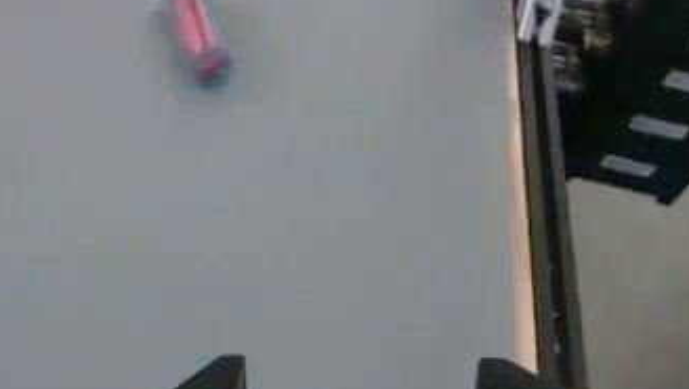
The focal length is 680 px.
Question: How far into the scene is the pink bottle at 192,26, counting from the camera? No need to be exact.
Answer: 29 cm

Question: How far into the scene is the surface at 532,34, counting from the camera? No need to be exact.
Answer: 34 cm

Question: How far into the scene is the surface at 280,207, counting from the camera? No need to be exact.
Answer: 25 cm

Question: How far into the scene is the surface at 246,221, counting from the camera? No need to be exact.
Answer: 25 cm

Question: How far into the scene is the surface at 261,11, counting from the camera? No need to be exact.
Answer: 31 cm

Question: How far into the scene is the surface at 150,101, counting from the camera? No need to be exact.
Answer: 27 cm

